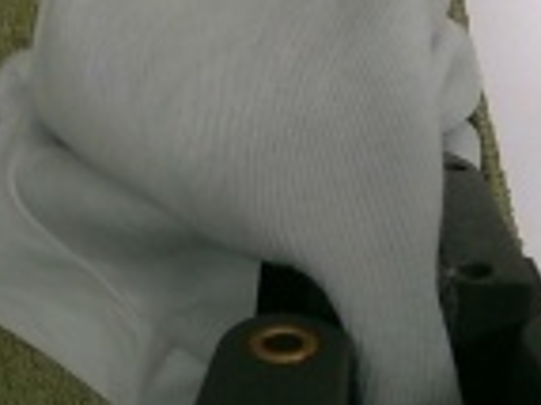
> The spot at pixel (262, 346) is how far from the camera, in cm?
7.7
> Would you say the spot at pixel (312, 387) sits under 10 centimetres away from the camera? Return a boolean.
True
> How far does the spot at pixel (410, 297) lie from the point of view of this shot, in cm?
8.5
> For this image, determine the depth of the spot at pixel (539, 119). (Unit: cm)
39.3
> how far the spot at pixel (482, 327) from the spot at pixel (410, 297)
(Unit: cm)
0.8
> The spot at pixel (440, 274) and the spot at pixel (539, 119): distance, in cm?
32.9
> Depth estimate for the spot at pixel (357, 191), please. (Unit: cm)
8.9
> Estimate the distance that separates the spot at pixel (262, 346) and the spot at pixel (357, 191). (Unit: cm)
2.2
